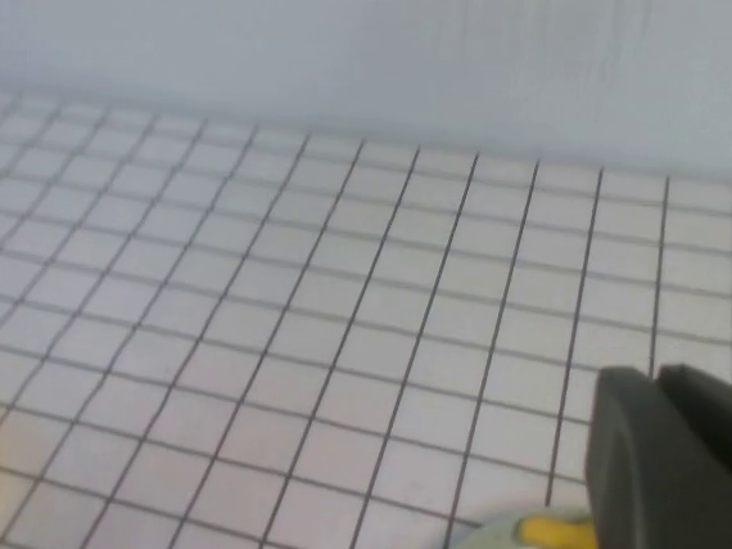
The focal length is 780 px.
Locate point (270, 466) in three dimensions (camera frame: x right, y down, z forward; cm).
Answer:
(-5.7, 11.4, 46.2)

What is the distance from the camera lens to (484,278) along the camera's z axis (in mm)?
545

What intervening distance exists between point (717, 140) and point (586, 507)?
285 millimetres

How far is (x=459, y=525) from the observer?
0.427 metres

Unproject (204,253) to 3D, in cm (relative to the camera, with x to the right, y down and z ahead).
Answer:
(-12.0, -1.5, 57.8)

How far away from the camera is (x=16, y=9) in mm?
658

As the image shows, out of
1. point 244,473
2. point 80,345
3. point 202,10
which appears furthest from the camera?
point 202,10

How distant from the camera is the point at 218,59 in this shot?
2.073 ft

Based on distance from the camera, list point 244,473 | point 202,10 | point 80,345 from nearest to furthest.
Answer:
point 244,473 < point 80,345 < point 202,10

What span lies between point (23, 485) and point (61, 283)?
16.1 centimetres

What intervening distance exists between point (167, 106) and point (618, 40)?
382 millimetres

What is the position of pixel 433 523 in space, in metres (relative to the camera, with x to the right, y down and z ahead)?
(0.037, 0.137, 0.430)

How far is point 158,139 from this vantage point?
2.190 ft

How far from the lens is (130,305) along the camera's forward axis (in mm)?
552

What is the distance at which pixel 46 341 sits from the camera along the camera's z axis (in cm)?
53.7

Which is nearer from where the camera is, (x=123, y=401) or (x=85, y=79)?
(x=123, y=401)

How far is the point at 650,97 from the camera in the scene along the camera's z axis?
1.779 feet

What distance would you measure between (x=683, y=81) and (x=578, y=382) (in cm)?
21.4

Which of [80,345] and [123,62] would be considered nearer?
[80,345]

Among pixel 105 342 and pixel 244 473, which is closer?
pixel 244 473

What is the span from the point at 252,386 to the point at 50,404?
131 millimetres

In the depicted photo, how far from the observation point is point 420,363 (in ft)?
1.648

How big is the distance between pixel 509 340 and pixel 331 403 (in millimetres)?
123
